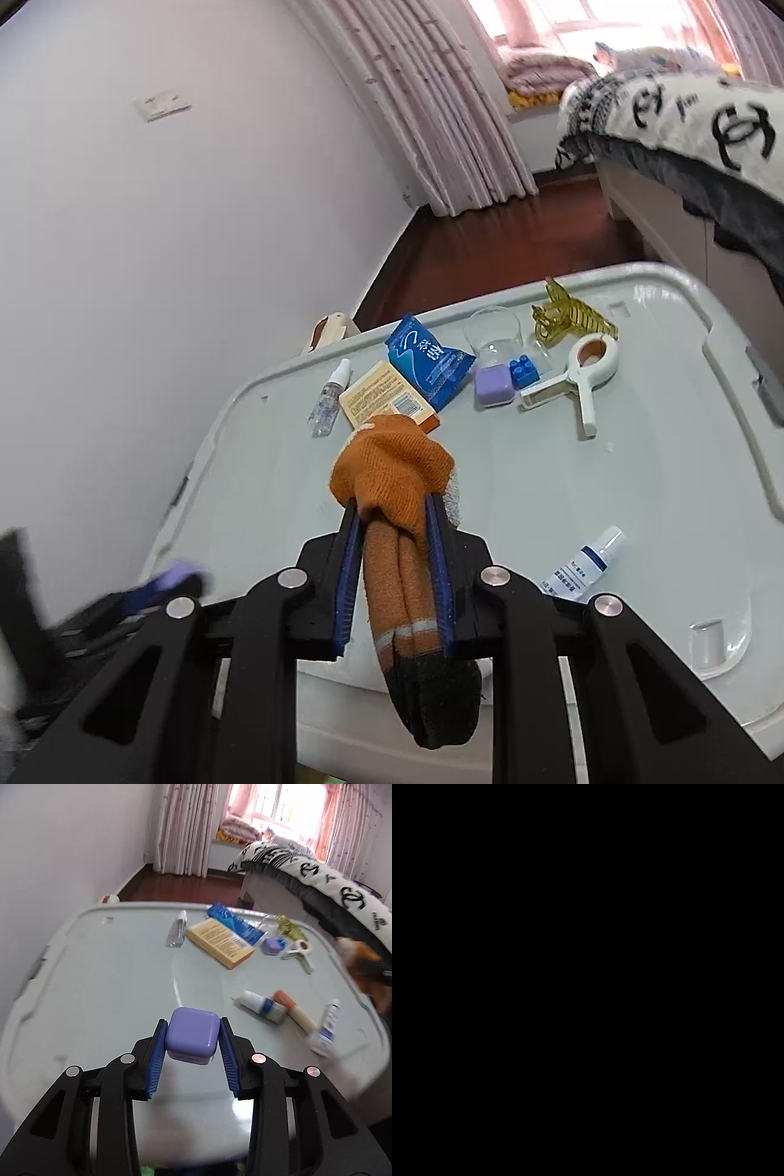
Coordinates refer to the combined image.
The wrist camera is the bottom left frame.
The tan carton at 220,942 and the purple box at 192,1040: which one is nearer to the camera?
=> The purple box sits closer.
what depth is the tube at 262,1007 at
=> Roughly 21.1 centimetres.
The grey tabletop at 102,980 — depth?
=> 22.6 centimetres.
